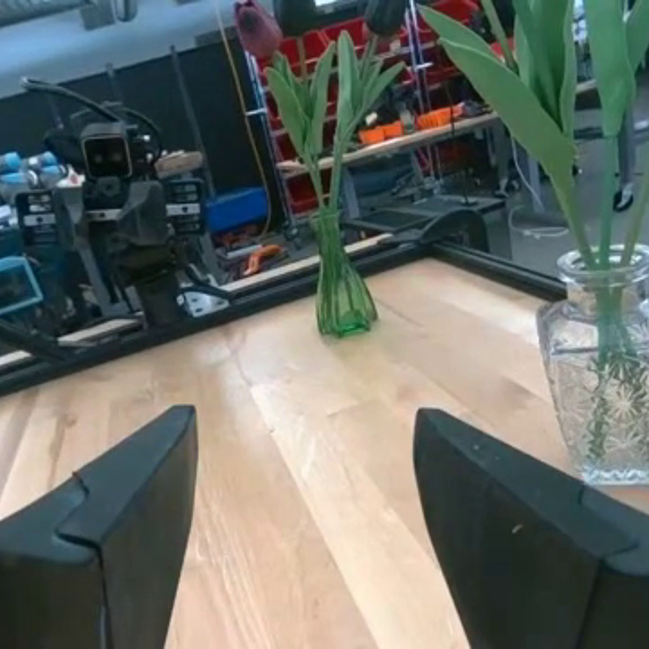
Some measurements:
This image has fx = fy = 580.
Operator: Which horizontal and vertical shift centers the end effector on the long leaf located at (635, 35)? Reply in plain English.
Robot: Move 6.6 inches to the right and 3.5 inches up to align with the long leaf located at (635, 35).
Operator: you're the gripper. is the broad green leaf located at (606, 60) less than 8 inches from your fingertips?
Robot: no
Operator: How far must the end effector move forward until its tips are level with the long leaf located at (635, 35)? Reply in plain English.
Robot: I'd say 8.1 inches.
